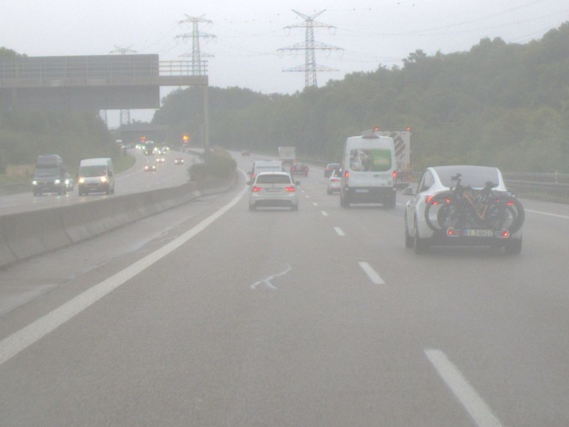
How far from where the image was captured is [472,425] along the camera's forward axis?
11.8 metres

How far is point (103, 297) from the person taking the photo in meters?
23.6

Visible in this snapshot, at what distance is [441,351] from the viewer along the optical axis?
16617 millimetres

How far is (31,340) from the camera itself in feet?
58.2

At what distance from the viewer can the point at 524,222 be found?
33.7m

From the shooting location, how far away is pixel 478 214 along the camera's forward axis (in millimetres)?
33392

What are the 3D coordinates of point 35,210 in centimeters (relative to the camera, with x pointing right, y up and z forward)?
(-431, 5, 3459)

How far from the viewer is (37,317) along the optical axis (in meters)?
20.3

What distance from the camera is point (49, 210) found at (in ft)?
118

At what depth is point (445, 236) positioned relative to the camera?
112 ft
